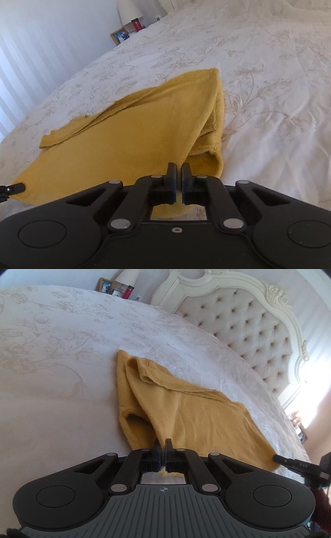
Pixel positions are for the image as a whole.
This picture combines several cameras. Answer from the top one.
distance camera the spot at pixel (272, 102)
Use centimetres.
Answer: 22.9 cm.
I'd like the distance from the camera to the spot at pixel (260, 51). Use centimetres.
Answer: 33.9 cm.
The spot at pixel (161, 43) is how far from the camera (centimetres)?
Answer: 70.6 cm.
Tell me which of the spot at pixel (130, 42) and the spot at pixel (219, 185) sits nearer to the lens.
Answer: The spot at pixel (219, 185).
How much distance separates the camera from the spot at pixel (167, 143) (centimetres)?
Answer: 21.3 cm.
Where along the depth axis is the spot at pixel (104, 63), counting from the camera (centimetres)?
Answer: 82.2 cm.
